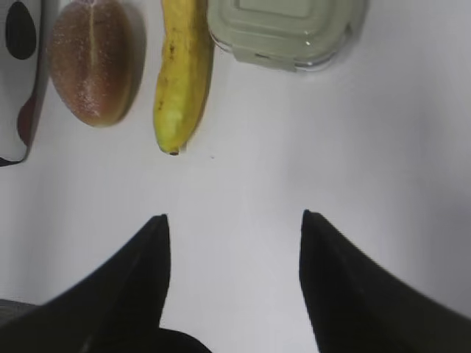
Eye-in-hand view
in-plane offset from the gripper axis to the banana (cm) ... left 4 / up 1
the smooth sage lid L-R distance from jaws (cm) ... right 4
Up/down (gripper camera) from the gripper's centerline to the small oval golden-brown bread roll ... up
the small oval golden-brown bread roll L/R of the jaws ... left
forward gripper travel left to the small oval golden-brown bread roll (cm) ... 21
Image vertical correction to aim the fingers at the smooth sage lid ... up
